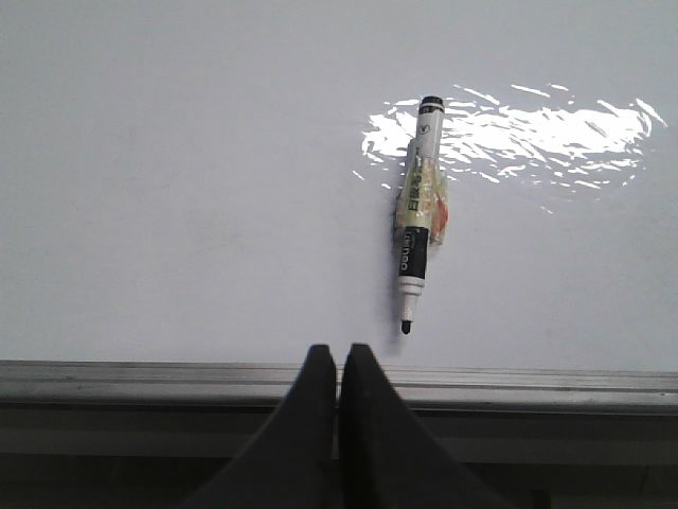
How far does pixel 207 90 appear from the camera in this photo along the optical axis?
13.07 inches

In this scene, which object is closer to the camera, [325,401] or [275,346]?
[325,401]

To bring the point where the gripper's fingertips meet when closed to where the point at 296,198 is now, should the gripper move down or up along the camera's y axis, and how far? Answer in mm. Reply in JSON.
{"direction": "up", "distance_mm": 54}

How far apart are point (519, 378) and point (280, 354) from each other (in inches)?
5.08

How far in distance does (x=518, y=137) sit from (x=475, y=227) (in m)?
0.067

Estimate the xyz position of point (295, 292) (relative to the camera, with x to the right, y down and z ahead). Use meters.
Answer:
(-0.025, 0.033, 0.294)

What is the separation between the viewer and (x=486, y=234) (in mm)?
307

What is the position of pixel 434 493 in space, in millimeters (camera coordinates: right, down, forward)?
(12, 31, 64)

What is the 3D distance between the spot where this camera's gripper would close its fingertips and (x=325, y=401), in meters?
0.029

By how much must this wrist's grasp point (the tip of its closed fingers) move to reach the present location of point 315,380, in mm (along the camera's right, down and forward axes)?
(-4, -7, -23)

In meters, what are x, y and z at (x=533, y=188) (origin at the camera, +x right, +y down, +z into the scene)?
(0.117, -0.027, 0.317)

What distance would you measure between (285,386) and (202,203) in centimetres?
11.6

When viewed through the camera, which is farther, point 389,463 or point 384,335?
point 384,335

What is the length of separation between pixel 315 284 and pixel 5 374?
0.549 ft

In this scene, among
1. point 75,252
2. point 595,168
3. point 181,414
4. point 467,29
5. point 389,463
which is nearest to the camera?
point 389,463

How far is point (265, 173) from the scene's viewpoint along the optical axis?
31.6 centimetres

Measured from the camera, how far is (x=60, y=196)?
30.7 cm

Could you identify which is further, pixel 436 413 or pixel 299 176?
pixel 299 176

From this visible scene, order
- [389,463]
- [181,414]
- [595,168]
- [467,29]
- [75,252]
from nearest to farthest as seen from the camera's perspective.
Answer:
1. [389,463]
2. [181,414]
3. [75,252]
4. [595,168]
5. [467,29]

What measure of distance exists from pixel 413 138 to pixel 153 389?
20.6cm

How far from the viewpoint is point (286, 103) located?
33.1 centimetres

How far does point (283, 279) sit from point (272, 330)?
29 mm

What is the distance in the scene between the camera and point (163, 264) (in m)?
0.297

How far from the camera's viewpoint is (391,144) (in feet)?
1.062

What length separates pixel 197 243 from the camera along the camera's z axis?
30.1 cm

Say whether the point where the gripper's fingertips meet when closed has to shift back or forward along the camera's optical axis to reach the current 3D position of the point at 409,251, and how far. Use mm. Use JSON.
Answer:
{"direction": "forward", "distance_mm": 162}

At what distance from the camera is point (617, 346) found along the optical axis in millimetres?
290
